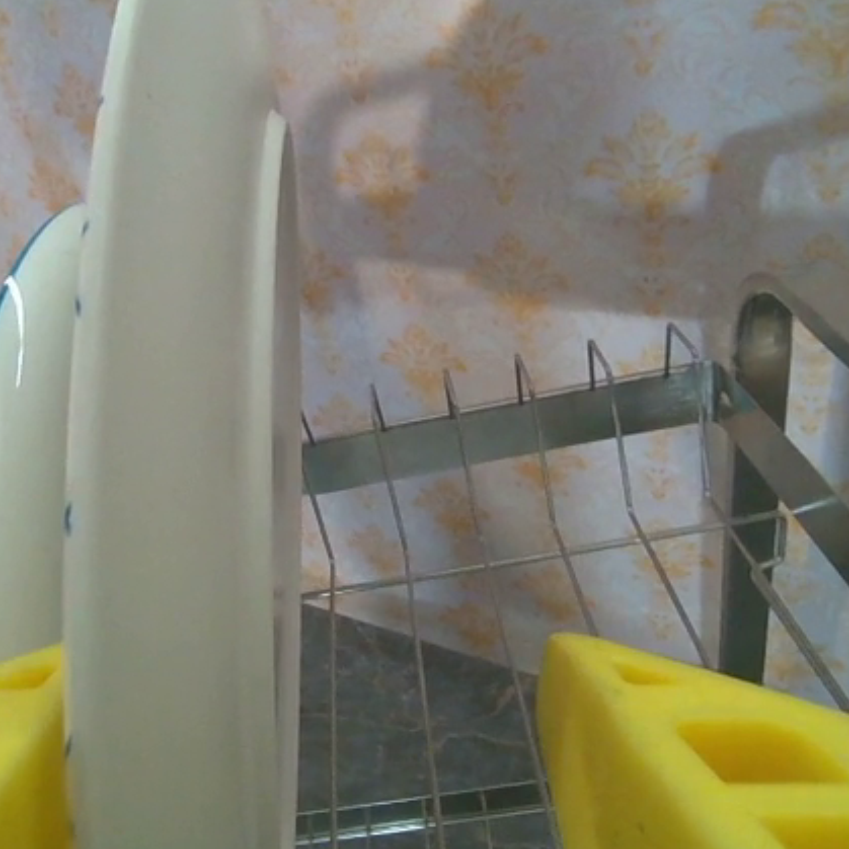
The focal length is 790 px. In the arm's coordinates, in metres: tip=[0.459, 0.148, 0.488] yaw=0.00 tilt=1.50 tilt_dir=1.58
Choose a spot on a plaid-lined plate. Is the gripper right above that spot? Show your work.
Plaid-lined plate: at (179, 361)
Where the gripper would land: (331, 672)
Gap right in the picture: about -0.004 m
Gap up in the picture: about -0.003 m
Picture right, in the arm's axes = (cos(yaw), sin(yaw)) = (cos(0.00), sin(0.00)) = (1.000, 0.000)
Picture up, in the arm's axes = (-sin(yaw), cos(yaw)) = (0.000, 1.000)
Move = gap right * picture right + gap up * picture up = -0.004 * (1.000, 0.000) + (-0.003) * (0.000, 1.000) = (-0.004, -0.003) m
Target = tip + move = (0.459, 0.148) + (-0.004, -0.003) = (0.455, 0.145) m
Length of the move = sqrt((-0.004)^2 + (-0.003)^2) = 0.005 m
Lined up (within 0.02 m)? 0.005 < 0.02, so yes
